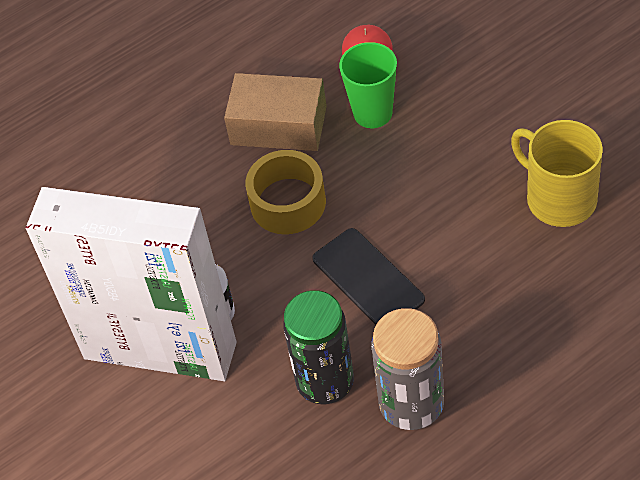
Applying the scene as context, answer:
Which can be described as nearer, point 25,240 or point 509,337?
point 509,337

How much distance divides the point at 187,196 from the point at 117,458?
0.370 metres

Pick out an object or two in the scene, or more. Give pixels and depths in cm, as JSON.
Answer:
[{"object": "jar", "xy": [318, 347], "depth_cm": 163.7}]

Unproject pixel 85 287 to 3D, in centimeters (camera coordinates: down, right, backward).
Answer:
(5.2, -25.7, -166.0)

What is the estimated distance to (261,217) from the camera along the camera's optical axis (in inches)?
73.74

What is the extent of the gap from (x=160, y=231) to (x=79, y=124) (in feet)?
1.644

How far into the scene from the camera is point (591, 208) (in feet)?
6.057

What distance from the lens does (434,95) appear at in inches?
78.24

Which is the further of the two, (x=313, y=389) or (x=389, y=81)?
(x=389, y=81)

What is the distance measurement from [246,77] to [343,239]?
26.2 centimetres

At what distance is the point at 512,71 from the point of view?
78.66 inches

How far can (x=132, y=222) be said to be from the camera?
61.87 inches

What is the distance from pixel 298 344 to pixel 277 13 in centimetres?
62.3

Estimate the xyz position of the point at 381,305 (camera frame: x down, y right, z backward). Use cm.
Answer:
(7.8, 7.3, -180.4)

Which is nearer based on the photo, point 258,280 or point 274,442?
point 274,442

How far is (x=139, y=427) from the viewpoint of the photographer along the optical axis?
175.2 centimetres

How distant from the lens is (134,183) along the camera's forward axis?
1952 mm

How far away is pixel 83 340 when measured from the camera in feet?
5.802
